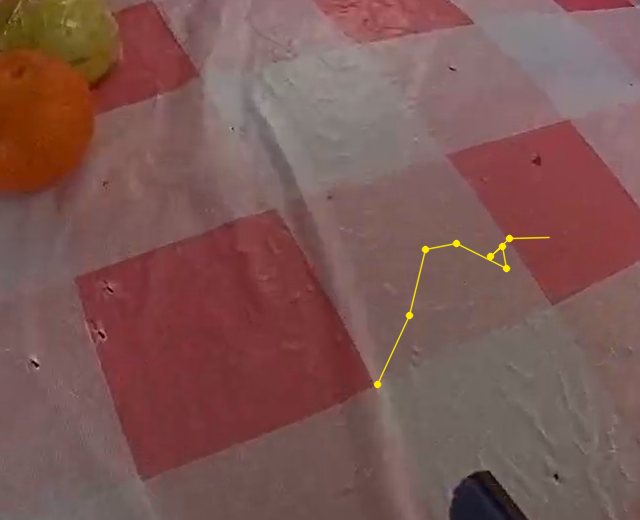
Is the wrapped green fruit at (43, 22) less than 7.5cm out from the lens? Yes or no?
No
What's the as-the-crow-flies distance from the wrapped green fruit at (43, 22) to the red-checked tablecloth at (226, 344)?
11.3cm
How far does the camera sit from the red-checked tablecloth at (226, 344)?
14.0cm
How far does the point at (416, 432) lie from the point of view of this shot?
13.4cm
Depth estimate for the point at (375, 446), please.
13.1cm
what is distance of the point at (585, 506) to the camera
12.9cm
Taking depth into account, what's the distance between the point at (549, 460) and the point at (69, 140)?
14.3cm
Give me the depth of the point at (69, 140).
14.6cm
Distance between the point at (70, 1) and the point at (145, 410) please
12.9cm
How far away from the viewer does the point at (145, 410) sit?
12.9cm
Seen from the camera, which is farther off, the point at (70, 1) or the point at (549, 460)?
The point at (70, 1)
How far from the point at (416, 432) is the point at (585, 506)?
4.7cm
